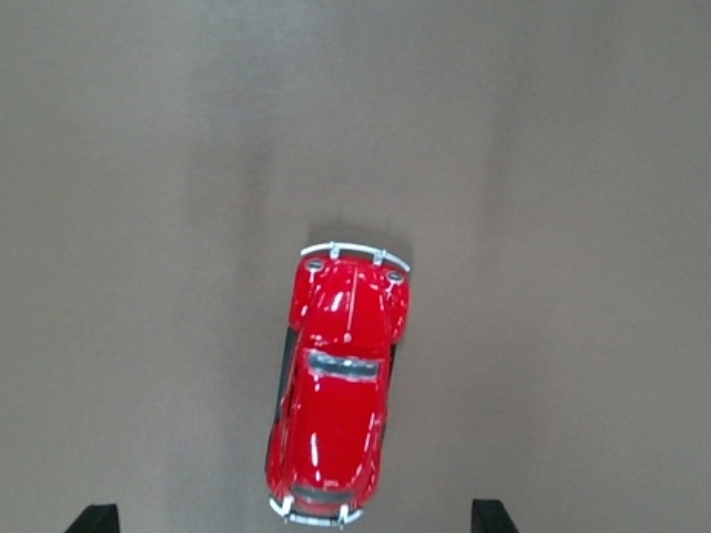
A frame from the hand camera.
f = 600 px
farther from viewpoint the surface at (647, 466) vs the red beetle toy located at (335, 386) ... the surface at (647, 466)
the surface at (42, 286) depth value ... 232 millimetres
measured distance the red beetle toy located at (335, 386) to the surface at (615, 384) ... 127 millimetres
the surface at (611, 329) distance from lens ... 256 millimetres
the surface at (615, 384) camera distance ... 259 millimetres
